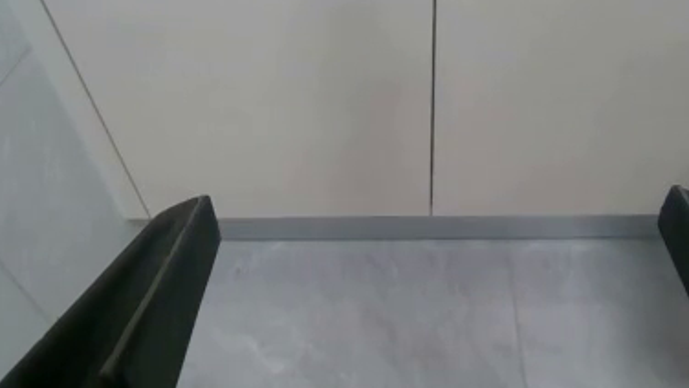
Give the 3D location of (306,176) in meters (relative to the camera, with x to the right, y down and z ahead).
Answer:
(-0.049, -0.024, 0.836)

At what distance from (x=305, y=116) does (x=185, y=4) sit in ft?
0.61

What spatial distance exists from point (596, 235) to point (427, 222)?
289 mm

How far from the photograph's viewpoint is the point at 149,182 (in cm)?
87.1

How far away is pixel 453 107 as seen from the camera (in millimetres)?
726

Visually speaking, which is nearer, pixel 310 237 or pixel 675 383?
pixel 675 383

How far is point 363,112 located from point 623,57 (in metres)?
0.31

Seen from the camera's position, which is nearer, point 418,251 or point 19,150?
point 19,150

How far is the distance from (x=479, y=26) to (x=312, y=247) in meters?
0.50

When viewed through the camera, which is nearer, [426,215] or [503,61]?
[503,61]

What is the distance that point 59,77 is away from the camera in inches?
29.40

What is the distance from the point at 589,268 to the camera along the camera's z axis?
0.93 m

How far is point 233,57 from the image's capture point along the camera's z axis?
704 mm

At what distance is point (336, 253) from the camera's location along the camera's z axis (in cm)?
99.9

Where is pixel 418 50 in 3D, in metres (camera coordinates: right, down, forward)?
(0.085, -0.162, 0.674)

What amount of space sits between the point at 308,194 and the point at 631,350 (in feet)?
1.73

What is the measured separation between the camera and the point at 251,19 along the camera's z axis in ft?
2.19

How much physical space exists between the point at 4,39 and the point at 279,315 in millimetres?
508

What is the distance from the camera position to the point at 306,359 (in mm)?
870

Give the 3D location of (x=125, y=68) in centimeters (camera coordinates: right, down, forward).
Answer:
(-25.4, -14.6, 72.9)

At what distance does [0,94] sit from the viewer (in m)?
0.66
